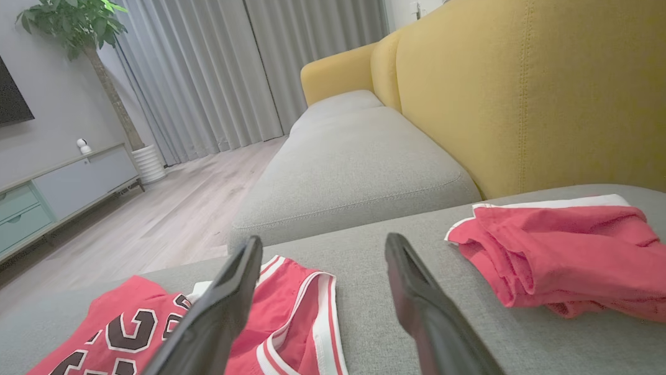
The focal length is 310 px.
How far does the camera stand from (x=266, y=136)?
404.3 cm

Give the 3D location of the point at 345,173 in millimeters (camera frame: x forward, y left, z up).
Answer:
(741, -28, 32)

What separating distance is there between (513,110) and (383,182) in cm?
26.4

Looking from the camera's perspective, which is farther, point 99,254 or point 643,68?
point 99,254

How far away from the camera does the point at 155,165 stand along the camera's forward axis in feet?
11.027

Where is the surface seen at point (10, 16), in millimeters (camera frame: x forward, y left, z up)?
(2404, 2663, 1428)

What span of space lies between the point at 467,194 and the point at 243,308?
0.632 metres

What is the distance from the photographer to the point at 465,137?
718 millimetres

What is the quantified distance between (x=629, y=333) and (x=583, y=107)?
0.405 meters

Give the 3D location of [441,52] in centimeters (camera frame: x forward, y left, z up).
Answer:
(82.3, -27.5, 34.1)

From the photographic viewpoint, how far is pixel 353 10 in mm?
3568

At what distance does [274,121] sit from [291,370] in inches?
155.89

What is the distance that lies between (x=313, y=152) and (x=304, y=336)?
792 millimetres

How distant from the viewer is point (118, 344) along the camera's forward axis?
0.830 feet

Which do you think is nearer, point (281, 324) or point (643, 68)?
point (281, 324)

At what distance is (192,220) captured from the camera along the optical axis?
1846 mm

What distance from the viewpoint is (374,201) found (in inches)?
25.01

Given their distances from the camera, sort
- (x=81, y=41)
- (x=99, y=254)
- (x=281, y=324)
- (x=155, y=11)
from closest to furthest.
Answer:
1. (x=281, y=324)
2. (x=99, y=254)
3. (x=81, y=41)
4. (x=155, y=11)

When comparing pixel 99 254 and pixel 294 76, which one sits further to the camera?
pixel 294 76

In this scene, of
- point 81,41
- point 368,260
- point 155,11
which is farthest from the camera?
point 155,11

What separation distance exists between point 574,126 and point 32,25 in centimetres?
389.7

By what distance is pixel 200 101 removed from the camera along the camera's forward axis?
3.874 metres

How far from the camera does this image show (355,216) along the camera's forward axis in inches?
24.99
